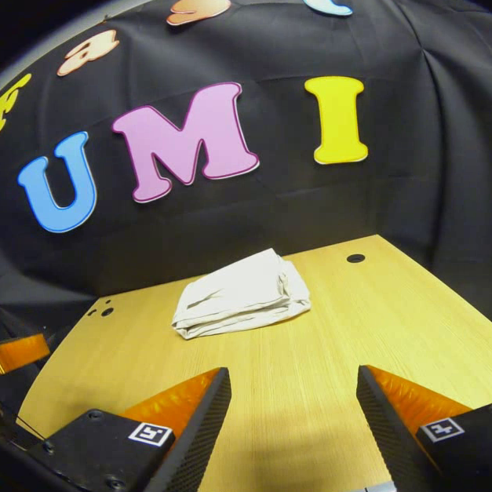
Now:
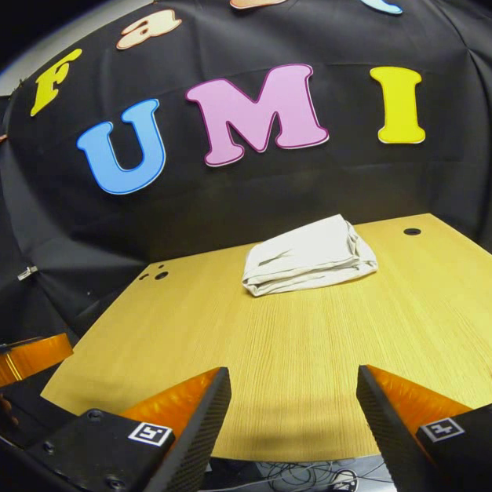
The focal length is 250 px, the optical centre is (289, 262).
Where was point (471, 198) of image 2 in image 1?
[422, 215]
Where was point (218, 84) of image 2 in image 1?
[143, 112]
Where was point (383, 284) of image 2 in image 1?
[314, 324]
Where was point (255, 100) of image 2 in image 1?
[180, 127]
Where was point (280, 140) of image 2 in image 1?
[207, 171]
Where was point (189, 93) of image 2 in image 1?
[115, 124]
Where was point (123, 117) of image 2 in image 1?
[56, 151]
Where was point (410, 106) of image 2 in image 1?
[350, 119]
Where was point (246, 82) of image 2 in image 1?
[172, 107]
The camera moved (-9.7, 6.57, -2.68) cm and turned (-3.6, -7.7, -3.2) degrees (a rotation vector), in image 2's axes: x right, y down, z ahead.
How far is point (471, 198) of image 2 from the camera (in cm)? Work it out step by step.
Same point in image 1: (422, 215)
Lens distortion: too large to triangulate
Estimated depth: about 73.3 cm
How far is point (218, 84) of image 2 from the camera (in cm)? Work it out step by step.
Same point in image 1: (143, 112)
Lens distortion: too large to triangulate
Estimated depth: about 50.9 cm
